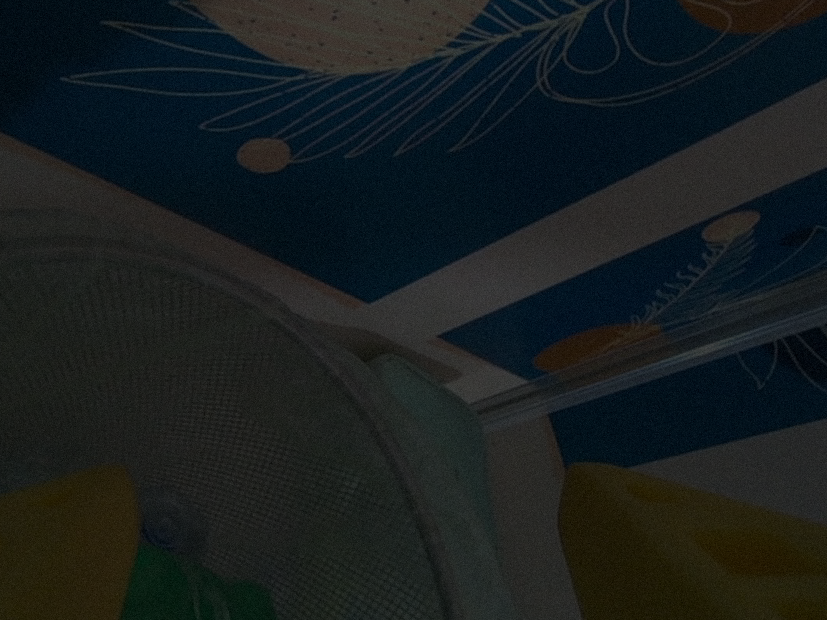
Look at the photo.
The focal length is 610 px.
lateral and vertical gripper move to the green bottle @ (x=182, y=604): 6 cm left / 13 cm down
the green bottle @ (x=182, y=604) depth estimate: 21 cm
